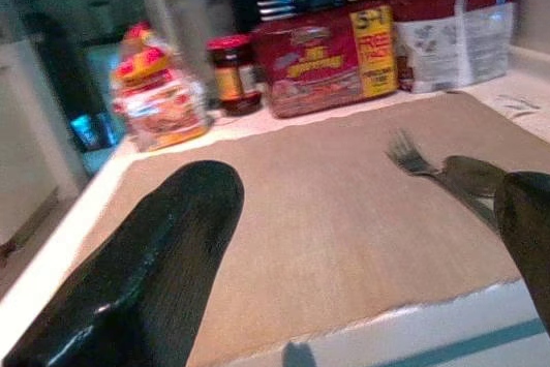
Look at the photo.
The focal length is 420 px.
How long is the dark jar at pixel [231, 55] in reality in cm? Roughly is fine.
11 centimeters
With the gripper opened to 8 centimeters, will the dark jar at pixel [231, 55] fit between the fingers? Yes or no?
Yes
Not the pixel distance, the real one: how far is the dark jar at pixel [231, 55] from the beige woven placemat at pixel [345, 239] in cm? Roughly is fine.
36 centimeters
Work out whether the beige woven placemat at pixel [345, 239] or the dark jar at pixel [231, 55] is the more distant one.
The dark jar
